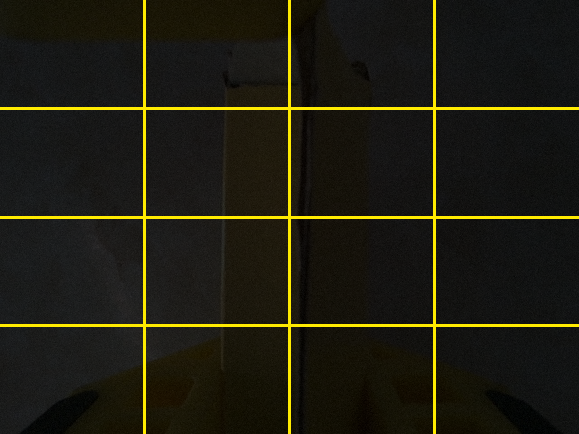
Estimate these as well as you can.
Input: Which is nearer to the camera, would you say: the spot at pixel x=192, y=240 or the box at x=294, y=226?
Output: The box at x=294, y=226 is closer.
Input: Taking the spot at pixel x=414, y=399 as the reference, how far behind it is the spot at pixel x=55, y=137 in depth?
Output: The gap is 6.1 in.
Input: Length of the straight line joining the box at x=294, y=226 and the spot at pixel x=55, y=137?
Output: It's about 9.1 in.
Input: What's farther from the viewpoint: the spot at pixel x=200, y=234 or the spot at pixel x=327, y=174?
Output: The spot at pixel x=200, y=234 is further away.
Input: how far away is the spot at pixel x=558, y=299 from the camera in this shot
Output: Roughly 7.3 in from the viewpoint.
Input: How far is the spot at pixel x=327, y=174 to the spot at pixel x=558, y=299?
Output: Looks like 7.5 in.
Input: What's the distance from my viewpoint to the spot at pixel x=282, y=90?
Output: Roughly 2.5 in.
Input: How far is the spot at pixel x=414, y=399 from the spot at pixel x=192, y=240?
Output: Approximately 6.5 in.
